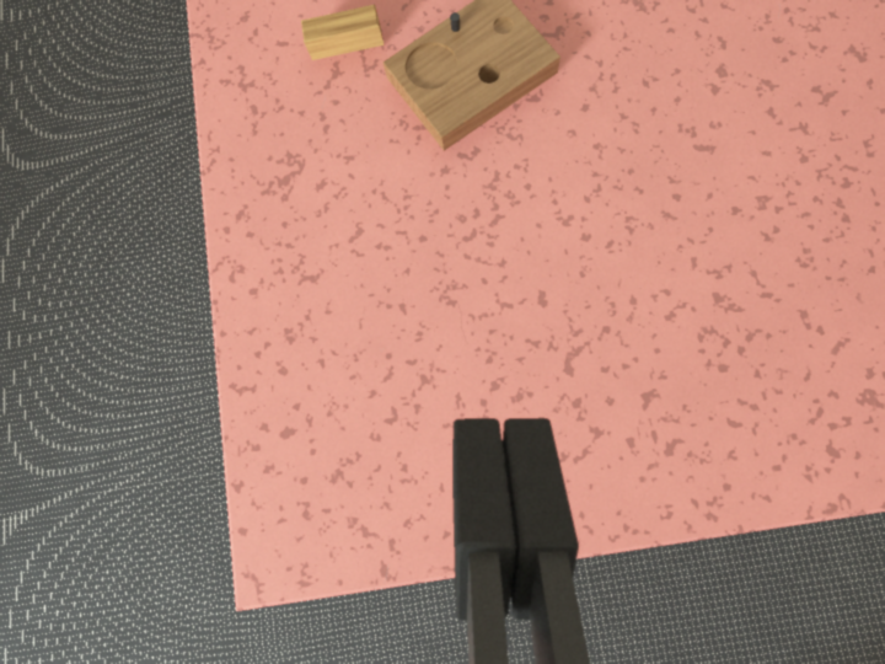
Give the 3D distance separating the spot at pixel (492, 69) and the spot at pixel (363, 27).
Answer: About 8.9 centimeters
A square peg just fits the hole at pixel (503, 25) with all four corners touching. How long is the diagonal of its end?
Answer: About 1.3 centimeters
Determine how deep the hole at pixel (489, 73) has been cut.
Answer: About 1.3 centimeters
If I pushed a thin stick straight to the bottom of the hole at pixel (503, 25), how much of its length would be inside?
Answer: About 0.3 centimeters
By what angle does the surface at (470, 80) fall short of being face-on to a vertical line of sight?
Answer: About 0°
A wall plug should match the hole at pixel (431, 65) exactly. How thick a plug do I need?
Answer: About 3.4 centimeters
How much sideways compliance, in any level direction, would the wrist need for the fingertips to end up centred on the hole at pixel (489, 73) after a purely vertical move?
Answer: About 23.4 centimeters
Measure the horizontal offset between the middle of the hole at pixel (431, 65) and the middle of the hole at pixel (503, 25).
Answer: About 5.3 centimeters
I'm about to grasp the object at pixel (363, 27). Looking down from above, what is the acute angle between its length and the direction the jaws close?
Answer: About 9°
